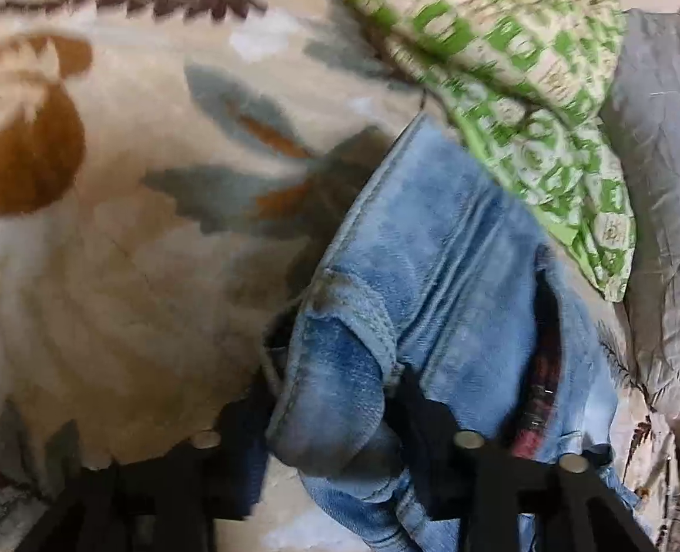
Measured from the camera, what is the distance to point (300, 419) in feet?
0.293

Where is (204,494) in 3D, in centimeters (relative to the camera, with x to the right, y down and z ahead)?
(-2.8, 4.6, 6.2)

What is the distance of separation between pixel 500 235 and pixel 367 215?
70 mm

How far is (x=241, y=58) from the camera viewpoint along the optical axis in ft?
0.590

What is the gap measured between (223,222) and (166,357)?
2.32 inches

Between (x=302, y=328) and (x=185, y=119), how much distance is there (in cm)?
11.4

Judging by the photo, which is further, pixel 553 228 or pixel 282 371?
pixel 553 228

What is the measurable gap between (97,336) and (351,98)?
195mm

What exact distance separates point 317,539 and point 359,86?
0.842 ft

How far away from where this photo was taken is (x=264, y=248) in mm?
147

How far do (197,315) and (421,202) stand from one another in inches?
3.60

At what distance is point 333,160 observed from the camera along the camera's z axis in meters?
0.185

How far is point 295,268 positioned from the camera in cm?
15.2

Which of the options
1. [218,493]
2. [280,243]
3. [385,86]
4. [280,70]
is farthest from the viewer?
[385,86]

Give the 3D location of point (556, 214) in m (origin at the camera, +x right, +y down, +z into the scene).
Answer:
(0.217, -0.062, 0.311)

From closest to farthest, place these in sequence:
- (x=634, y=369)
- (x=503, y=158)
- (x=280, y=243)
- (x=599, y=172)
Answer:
1. (x=280, y=243)
2. (x=503, y=158)
3. (x=599, y=172)
4. (x=634, y=369)

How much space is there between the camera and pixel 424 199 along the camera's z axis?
130mm

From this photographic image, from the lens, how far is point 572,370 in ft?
0.532

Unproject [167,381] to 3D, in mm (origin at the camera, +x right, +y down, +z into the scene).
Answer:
(-58, 36, 107)

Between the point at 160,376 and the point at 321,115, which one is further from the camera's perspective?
the point at 321,115

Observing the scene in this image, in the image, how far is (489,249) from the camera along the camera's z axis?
5.57 inches

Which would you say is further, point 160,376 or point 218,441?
point 160,376

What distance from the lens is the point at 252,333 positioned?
0.131 m
